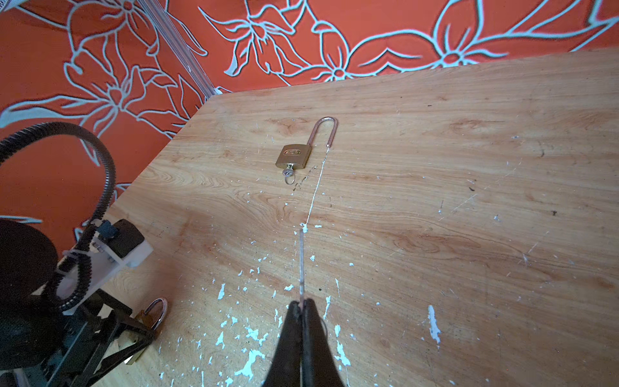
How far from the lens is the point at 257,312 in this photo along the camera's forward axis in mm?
268

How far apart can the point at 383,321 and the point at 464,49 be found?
0.458m

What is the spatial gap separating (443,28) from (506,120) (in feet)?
0.669

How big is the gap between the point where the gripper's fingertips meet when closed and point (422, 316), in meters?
0.176

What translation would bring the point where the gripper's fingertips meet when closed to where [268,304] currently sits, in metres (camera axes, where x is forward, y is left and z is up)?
(0.174, 0.041, -0.086)

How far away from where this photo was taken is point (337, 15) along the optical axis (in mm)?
450

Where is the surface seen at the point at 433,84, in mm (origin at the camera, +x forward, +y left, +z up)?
(390, -238, 172)

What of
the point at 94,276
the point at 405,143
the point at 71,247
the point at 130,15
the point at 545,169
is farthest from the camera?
the point at 130,15

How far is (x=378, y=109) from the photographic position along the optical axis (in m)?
0.407

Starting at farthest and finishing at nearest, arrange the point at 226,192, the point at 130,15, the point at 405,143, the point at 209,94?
1. the point at 209,94
2. the point at 130,15
3. the point at 226,192
4. the point at 405,143

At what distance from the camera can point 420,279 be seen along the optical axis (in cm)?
22.6

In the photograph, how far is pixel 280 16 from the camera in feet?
1.648

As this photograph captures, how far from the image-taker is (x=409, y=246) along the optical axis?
249mm

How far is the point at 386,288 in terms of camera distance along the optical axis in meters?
0.233

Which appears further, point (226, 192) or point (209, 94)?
point (209, 94)

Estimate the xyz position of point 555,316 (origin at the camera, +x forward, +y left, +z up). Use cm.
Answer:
(17.8, -20.7, -9.9)

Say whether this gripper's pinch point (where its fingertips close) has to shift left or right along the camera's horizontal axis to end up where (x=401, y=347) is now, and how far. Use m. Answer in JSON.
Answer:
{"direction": "right", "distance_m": 0.093}

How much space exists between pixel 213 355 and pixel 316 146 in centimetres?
32.7

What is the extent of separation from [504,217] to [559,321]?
9.1 cm

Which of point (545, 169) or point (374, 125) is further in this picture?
point (374, 125)

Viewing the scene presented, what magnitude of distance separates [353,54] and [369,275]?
0.451 meters

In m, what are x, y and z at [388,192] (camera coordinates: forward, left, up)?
(0.298, -0.119, -0.008)

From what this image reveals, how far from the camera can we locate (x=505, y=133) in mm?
287

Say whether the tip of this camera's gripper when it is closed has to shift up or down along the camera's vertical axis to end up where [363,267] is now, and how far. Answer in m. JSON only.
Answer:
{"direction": "down", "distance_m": 0.038}

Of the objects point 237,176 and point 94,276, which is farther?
point 237,176

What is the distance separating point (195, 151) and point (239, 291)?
16.11 inches

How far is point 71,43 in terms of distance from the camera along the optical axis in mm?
512
